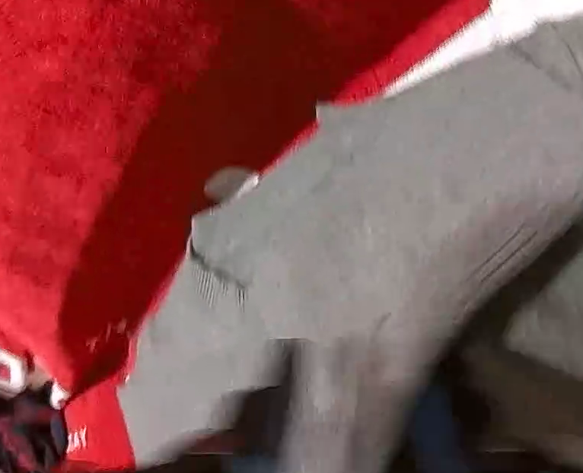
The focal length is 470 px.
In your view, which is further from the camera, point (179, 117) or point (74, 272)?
point (74, 272)

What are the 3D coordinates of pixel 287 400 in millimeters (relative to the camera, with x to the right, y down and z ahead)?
(-2, 37, 102)

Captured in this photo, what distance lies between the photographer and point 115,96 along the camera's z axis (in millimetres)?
205

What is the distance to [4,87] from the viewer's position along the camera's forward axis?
0.187 metres

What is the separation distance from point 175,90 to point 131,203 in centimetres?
9.8

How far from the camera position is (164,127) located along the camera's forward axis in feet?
0.761

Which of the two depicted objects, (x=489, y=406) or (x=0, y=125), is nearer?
(x=489, y=406)

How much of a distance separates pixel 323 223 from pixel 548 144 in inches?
3.71

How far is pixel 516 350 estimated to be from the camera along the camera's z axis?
0.389 ft

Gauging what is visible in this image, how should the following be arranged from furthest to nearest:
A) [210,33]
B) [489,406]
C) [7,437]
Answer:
[7,437] > [210,33] > [489,406]

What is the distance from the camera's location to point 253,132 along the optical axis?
9.86 inches

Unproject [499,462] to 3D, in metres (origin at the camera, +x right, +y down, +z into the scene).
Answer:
(0.034, 0.039, 0.067)

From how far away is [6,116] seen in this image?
0.663 ft

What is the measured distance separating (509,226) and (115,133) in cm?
19.2

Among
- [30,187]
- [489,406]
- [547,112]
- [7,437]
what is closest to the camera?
[489,406]

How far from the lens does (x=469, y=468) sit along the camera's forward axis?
0.221ft

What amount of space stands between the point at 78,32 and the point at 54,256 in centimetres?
19.5

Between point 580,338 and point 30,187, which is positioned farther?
point 30,187

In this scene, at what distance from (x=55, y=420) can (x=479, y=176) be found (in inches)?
29.50

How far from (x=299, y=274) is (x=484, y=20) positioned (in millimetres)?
132

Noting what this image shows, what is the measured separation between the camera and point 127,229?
30.7 cm

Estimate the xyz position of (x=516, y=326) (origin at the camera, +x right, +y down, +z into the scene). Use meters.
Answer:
(0.063, 0.026, 0.120)

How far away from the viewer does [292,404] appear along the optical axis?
0.100 meters
